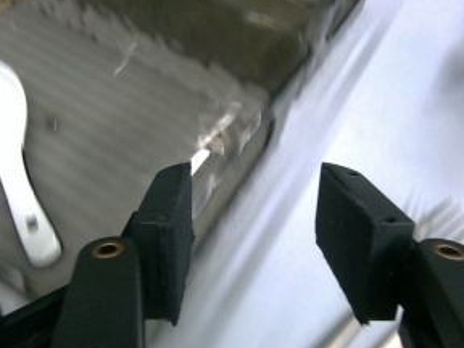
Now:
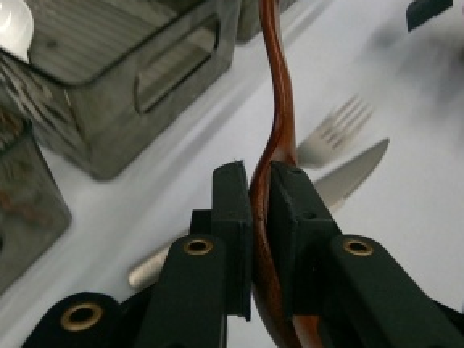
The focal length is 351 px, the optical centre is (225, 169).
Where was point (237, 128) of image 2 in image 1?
[295, 240]
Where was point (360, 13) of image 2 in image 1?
[426, 38]
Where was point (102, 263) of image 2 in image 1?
out of view
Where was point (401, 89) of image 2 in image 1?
out of view
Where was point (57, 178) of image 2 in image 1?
hidden
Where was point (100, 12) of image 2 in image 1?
[108, 65]
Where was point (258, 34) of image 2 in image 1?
[306, 84]
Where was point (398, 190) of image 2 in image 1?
out of view
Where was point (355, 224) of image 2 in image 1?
out of view
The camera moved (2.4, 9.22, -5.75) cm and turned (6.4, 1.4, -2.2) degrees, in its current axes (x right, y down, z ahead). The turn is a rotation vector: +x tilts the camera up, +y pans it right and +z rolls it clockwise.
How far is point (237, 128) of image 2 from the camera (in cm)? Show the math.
In image 1: (295, 240)
Lens distortion: small
With the camera's turn undone = (295, 240) rotated by (-6.4, -1.4, 2.2) degrees = (284, 284)
Parallax in y = 284 - 128 = 156 px
Pixels from centre = 284 - 169 = 115 px
Depth = (focal length * move down - pixels from centre * move ahead) / parallax = (351 * 9.22 - 115 * (-5.75)) / 156 = (3236.22 - (-661.25)) / 156 = 3897.47 / 156 = 25.0 cm
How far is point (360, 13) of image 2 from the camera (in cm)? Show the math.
In image 1: (426, 38)
Lens distortion: small
With the camera's turn undone = (426, 38) rotated by (-6.4, -1.4, 2.2) degrees = (412, 90)
Parallax in y = 90 - 13 = 77 px
Pixels from centre = 90 - 169 = -79 px
Depth = (focal length * move down - pixels from centre * move ahead) / parallax = (351 * 9.22 - (-79) * (-5.75)) / 77 = (3236.22 - 454.25) / 77 = 2781.97 / 77 = 36.1 cm
